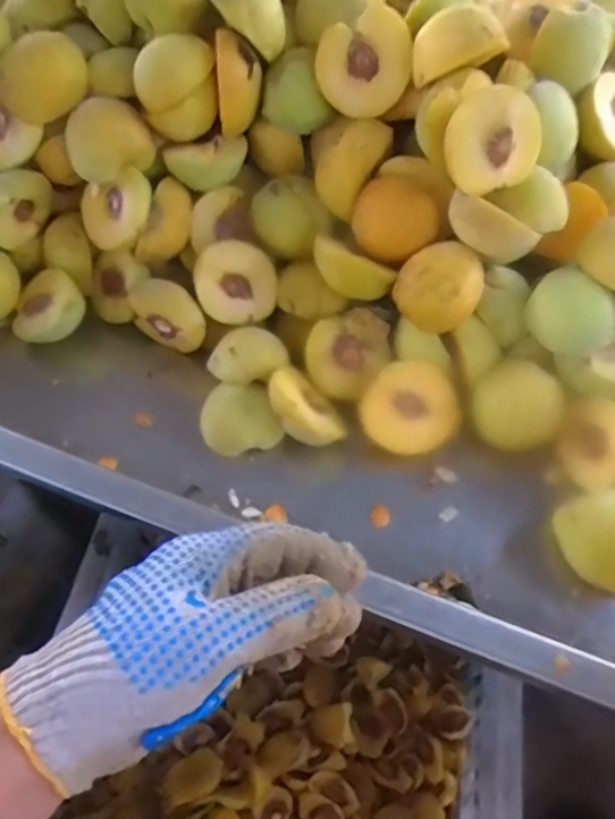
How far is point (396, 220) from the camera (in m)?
0.435
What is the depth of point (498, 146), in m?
0.389
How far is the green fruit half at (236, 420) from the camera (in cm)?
44.7
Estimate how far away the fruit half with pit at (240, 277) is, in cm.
48.3
